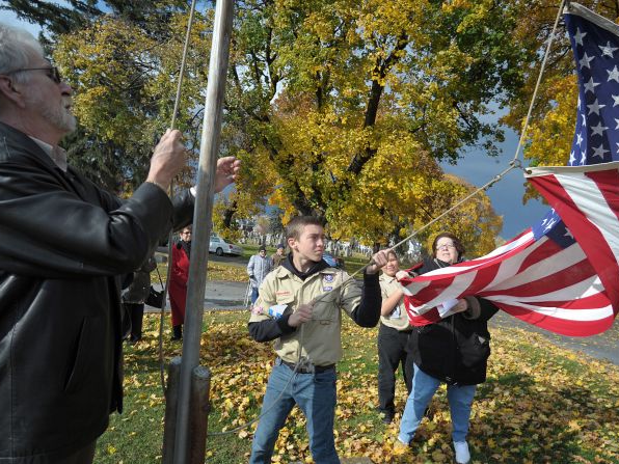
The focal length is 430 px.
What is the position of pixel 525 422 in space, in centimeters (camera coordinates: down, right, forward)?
(236, 266, 527)

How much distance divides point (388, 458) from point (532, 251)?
2469 millimetres

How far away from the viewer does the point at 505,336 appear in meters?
11.3

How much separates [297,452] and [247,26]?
14.8 meters

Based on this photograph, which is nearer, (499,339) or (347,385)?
(347,385)

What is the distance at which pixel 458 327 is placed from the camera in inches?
169

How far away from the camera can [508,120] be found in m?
15.5

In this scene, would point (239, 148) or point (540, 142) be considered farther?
point (239, 148)

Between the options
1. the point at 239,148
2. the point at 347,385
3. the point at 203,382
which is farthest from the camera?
the point at 239,148

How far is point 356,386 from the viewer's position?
6.32 meters

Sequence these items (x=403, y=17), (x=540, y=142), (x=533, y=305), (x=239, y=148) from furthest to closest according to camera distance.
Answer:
(x=239, y=148), (x=403, y=17), (x=540, y=142), (x=533, y=305)

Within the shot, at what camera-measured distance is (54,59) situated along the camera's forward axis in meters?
15.8

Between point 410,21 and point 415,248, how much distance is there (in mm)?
50663

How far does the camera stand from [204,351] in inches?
293

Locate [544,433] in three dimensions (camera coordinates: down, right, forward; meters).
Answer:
(2.37, 2.77, 5.01)

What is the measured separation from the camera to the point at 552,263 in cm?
367

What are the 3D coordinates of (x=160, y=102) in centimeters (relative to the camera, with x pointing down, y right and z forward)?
(-398, -457, 1318)

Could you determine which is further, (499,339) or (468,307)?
(499,339)

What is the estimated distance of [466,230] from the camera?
87.9ft

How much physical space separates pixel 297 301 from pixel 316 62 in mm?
12606

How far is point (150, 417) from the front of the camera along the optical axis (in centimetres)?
491

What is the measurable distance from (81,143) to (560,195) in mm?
29115

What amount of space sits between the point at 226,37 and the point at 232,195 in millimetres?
21130
